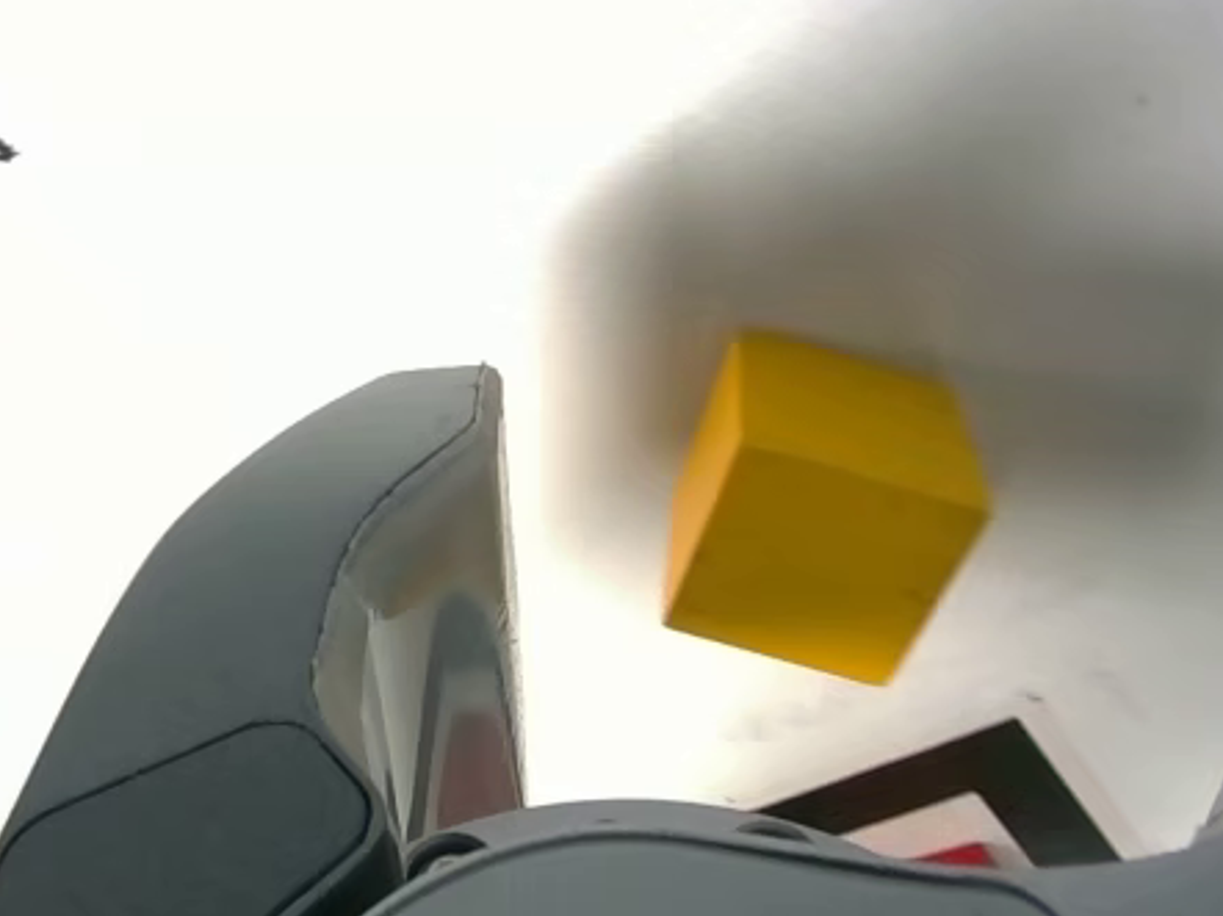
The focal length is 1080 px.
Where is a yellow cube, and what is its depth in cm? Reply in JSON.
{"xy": [831, 502], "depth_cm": 16.6}
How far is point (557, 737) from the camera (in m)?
0.26
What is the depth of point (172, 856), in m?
0.07
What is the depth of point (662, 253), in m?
0.19
